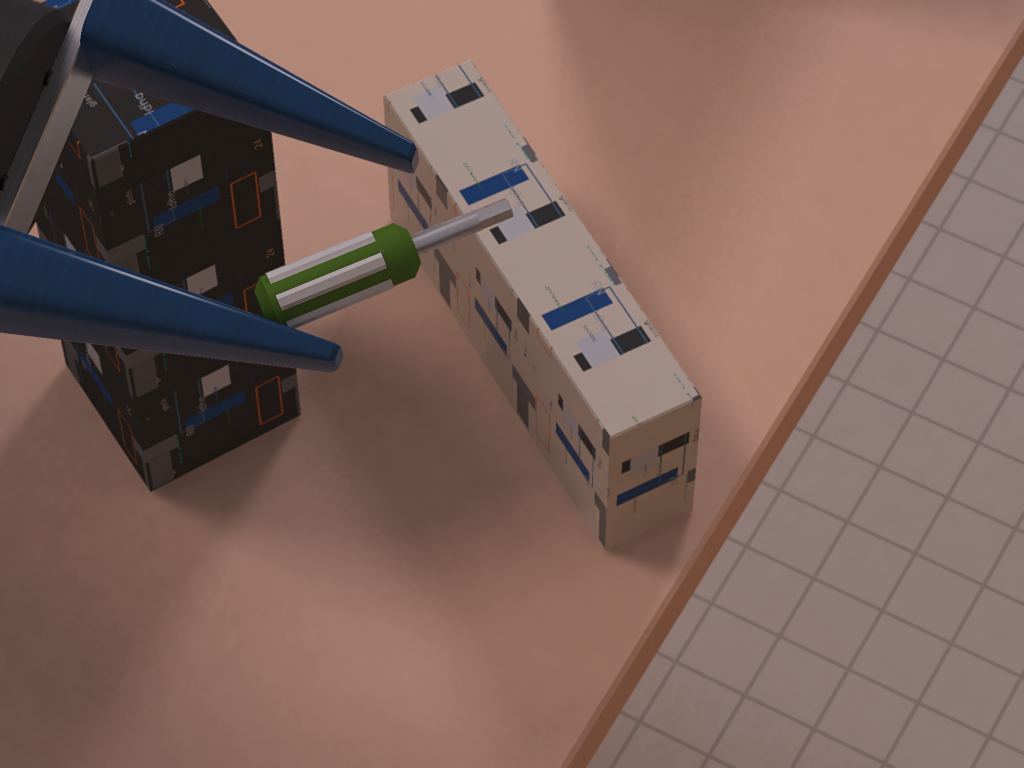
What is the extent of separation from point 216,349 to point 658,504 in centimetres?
34.5

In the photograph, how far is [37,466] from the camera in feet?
4.149

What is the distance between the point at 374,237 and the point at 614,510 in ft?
1.039

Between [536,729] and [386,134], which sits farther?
[536,729]

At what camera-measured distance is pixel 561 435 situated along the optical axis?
1.231 metres

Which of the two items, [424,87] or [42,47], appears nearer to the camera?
[42,47]

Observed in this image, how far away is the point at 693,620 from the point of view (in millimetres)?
2050

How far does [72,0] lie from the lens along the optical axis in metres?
1.121

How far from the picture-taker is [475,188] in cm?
123.8

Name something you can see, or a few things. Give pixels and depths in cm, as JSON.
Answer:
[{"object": "box", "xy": [547, 311], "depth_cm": 120.6}]

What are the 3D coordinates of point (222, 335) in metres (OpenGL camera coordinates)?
(-0.082, 0.014, -0.916)

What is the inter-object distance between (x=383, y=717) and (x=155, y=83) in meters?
0.336

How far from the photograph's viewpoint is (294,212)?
1.333m

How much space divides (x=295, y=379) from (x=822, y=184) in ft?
0.794

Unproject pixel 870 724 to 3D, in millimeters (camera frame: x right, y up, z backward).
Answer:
(222, -211, -2009)

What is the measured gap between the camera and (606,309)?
120.7cm

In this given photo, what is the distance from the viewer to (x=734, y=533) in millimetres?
2086
